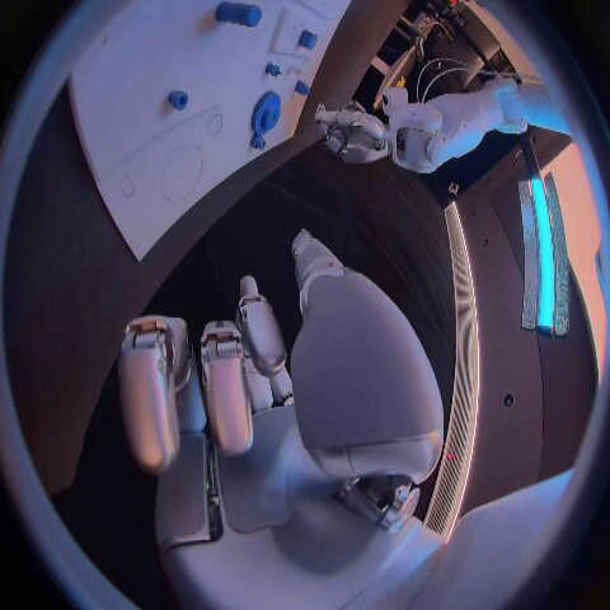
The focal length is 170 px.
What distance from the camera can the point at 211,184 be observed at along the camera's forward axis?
22.2 centimetres

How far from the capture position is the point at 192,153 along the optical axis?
0.492 ft

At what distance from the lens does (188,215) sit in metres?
0.224

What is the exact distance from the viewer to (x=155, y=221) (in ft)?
0.514

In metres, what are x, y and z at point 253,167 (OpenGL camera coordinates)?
(-0.099, 0.233, -0.311)

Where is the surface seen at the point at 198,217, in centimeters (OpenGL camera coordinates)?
(-17.5, 12.0, -25.2)

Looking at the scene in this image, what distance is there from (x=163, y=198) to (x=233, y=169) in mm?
137

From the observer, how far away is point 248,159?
10.46 inches

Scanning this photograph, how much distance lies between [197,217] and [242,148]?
120 millimetres

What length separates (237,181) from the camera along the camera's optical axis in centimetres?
28.9

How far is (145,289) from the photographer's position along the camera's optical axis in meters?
0.204

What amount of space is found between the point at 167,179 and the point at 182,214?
0.059 m

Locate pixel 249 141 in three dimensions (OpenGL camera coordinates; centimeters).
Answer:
(-8.5, 22.0, -23.3)

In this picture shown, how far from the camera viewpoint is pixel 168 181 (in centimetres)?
14.2

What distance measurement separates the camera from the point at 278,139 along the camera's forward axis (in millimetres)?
307

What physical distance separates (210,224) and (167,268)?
109 millimetres
